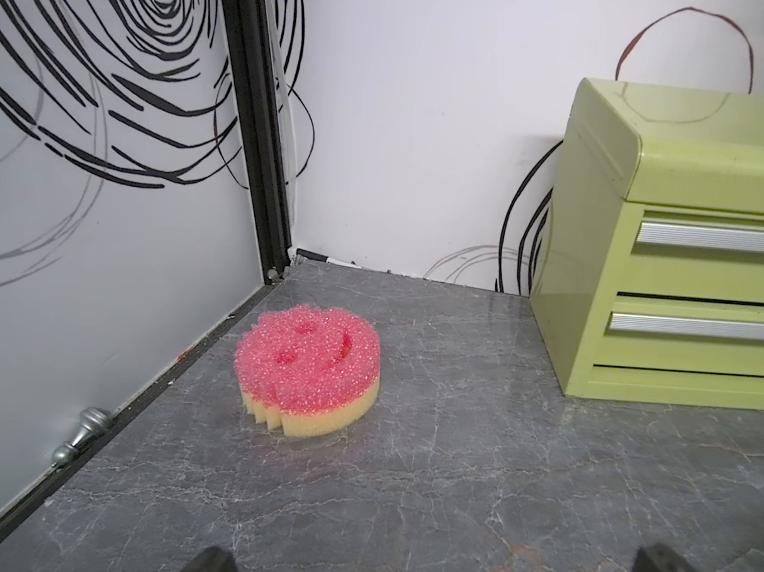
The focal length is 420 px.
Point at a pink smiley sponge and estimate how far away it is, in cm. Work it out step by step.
Pixel: (308, 355)
Edges: (235, 371), (379, 371)
Apparent size = 379 - 235 = 144 px
Actual size: about 9.5 cm
Depth = focal length * actual size / apparent size = 420 * 9.5 / 144 = 27.7 cm
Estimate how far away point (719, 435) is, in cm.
31.8
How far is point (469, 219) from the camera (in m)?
0.489
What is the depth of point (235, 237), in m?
0.464
